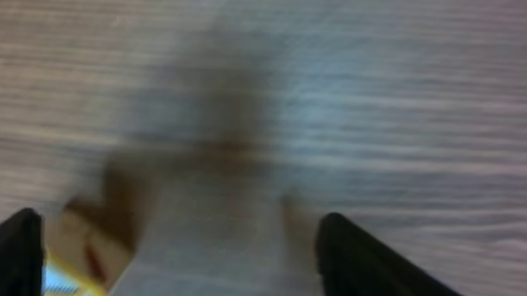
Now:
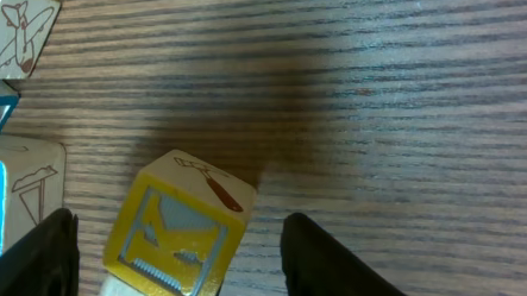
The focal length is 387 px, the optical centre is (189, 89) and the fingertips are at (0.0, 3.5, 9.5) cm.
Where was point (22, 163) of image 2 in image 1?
out of view
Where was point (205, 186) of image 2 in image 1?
[80, 254]
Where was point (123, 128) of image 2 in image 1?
[24, 182]
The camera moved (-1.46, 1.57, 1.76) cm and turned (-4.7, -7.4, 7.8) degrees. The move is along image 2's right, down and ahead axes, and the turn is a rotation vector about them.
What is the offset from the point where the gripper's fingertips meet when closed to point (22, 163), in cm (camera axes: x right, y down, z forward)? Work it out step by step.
In image 1: out of view, so can't triangulate
Depth ≈ 11.6 cm
Right of the camera = (x - centre x) × depth / focal length = (22 - 189) × 11.6 / 387 = -5.0 cm
Down from the camera = (y - centre y) × depth / focal length = (163 - 89) × 11.6 / 387 = 2.2 cm
From the fingertips = (right, down, depth) - fingertips = (-5.0, 2.2, 11.6) - (0.0, 3.5, 9.5) = (-5.0, -1.3, 2.1) cm
Would the fingertips close on that exact spot? no
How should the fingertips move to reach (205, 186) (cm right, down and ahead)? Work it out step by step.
In image 1: (80, 254)
Lens distortion: small
With the camera's turn undone = (80, 254) rotated by (4.7, 7.4, -7.8) degrees = (155, 223)
Shift in x = 155 - 205 = -50 px
Pixels from centre = 155 - 189 = -34 px
Depth = (focal length × move right - pixels from centre × move ahead) / shift = (387 × (-1.46) - (-34) × 1.76) / (-50) = (-565.02 - (-59.84)) / (-50) = -505.18 / (-50) = 10.1 cm
Right of the camera = (x - centre x) × depth / focal length = (205 - 189) × 10.1 / 387 = 0.4 cm
Down from the camera = (y - centre y) × depth / focal length = (186 - 89) × 10.1 / 387 = 2.5 cm
From the fingertips = (right, down, depth) - fingertips = (0.4, 2.5, 10.1) - (0.0, 3.5, 9.5) = (0.4, -1.0, 0.6) cm
Would the fingertips close on that exact spot? maybe
